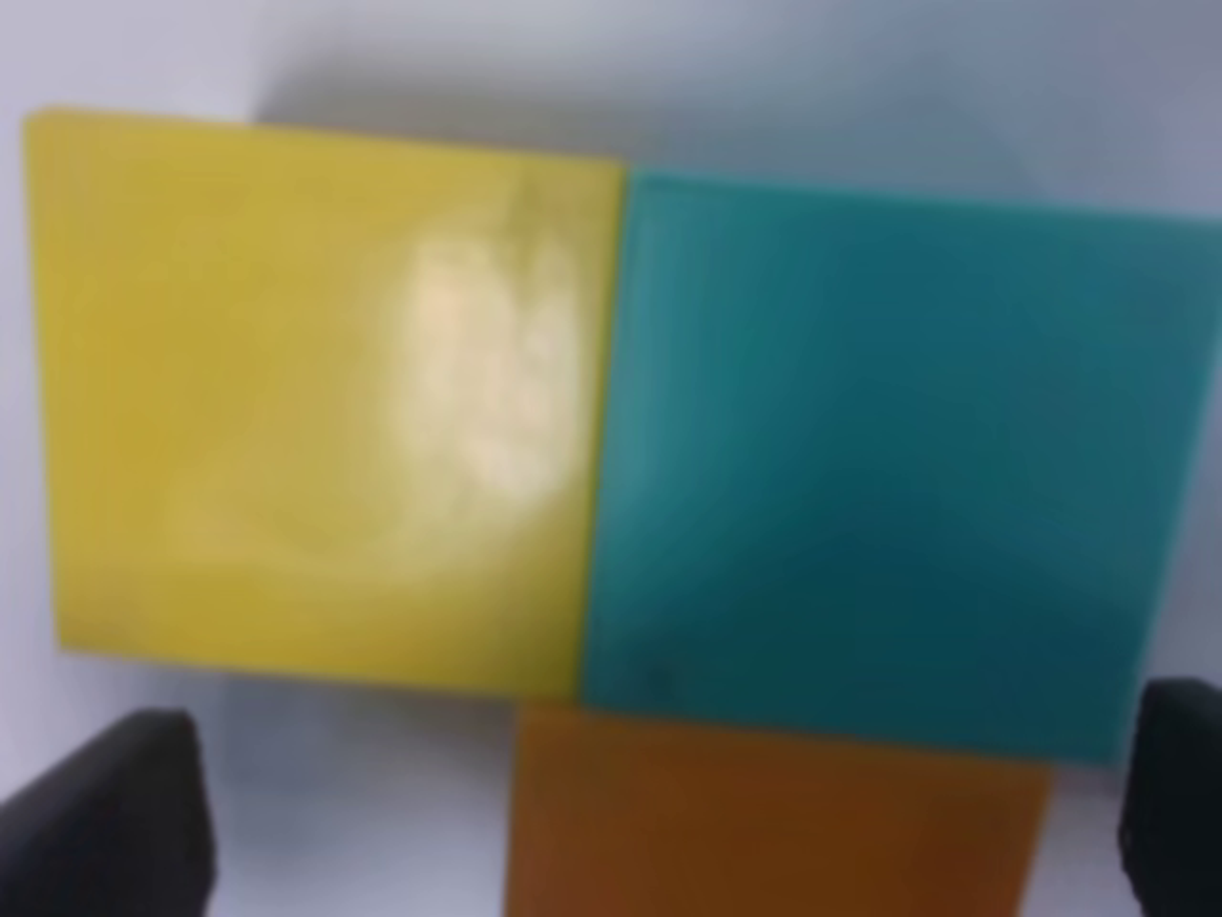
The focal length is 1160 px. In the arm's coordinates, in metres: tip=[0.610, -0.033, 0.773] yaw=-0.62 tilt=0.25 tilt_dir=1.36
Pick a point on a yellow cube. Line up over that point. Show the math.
Yellow cube: pixel (314, 390)
Going straight down, the gripper lands at: (649, 654)
Error right in the image ~ -0.026 m
Error up in the image ~ 0.039 m
Image right, in the arm's axes = (cos(yaw), sin(yaw)) = (cos(-0.62), sin(-0.62)) = (0.814, -0.581)
Image up, in the arm's axes = (-sin(yaw), cos(yaw)) = (0.581, 0.814)
Move = error right * image right + error up * image up = -0.026 * (0.814, -0.581) + 0.039 * (0.581, 0.814) = (0.001, 0.047) m
Target = tip + move = (0.610, -0.033) + (0.001, 0.047) = (0.611, 0.014) m
Distance to move = sqrt(0.001**2 + 0.047**2) = 0.047 m
Lined up before moving (within 0.02 m)? 0.047 >= 0.02, so no
